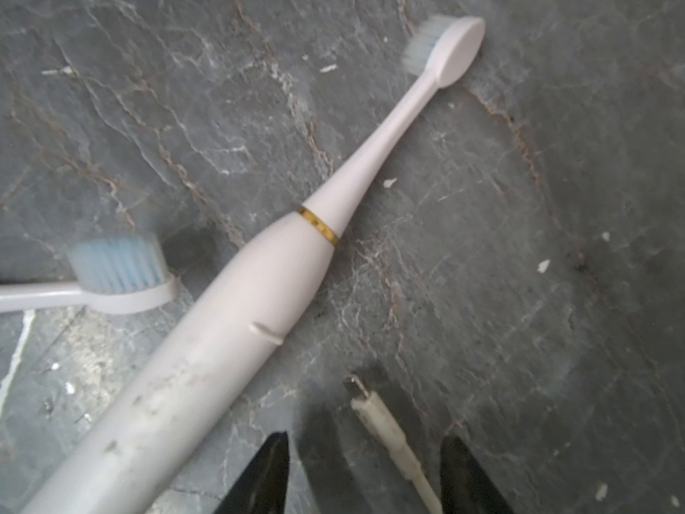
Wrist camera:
Say the depth of the spot at [370, 267].
0.106 meters
What is the depth value of the spot at [665, 73]?
0.110 meters
Distance of the spot at [5, 89] from camera < 0.073 meters?
no
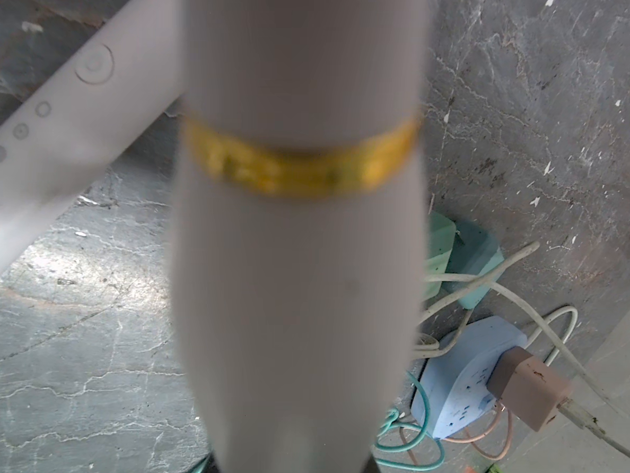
Say the depth of the spot at [467, 472].
0.542 meters
What is the depth value of the blue power strip seen at [466, 378]?
0.285 meters
Distance of the spot at [488, 304] from camera < 0.57 meters?
yes
